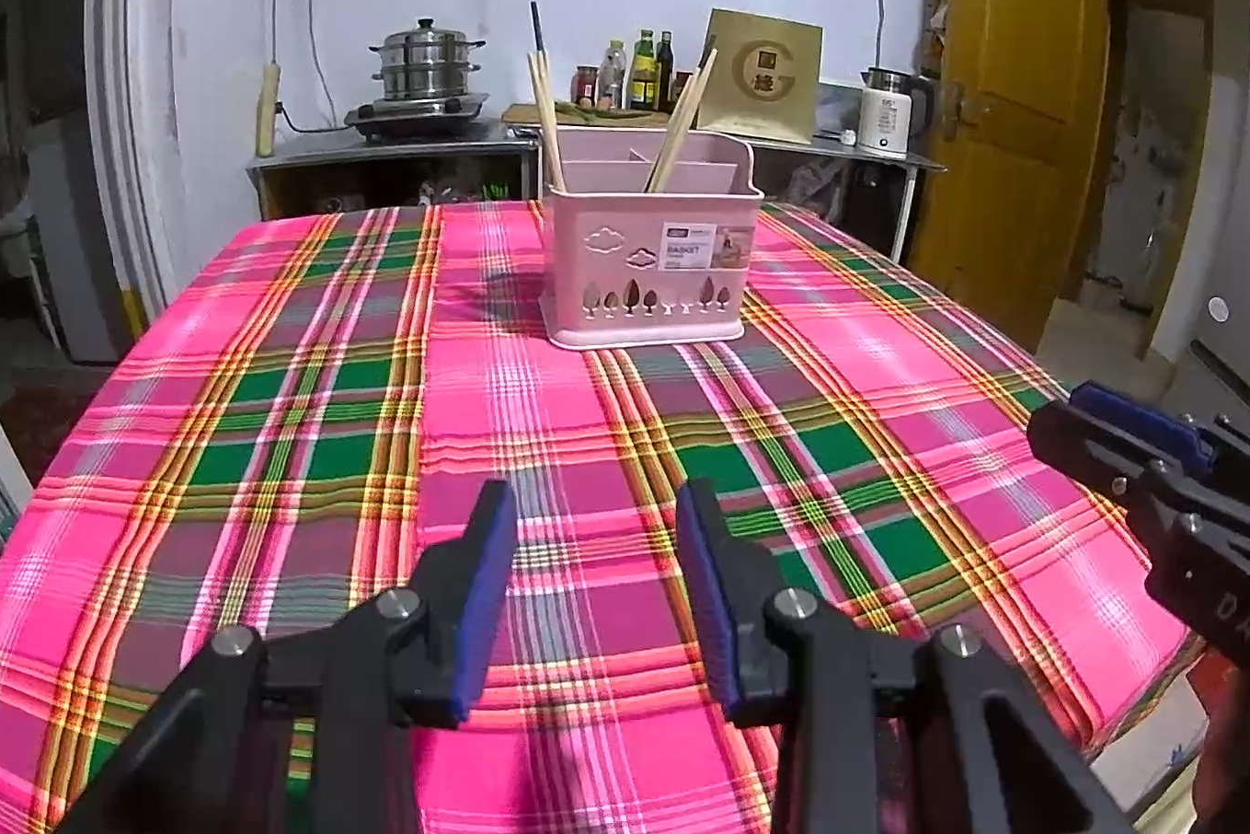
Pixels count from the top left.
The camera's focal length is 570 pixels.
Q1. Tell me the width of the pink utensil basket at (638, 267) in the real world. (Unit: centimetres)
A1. 14.4

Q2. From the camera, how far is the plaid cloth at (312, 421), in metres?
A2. 0.302

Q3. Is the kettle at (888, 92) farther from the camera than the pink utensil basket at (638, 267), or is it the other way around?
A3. kettle

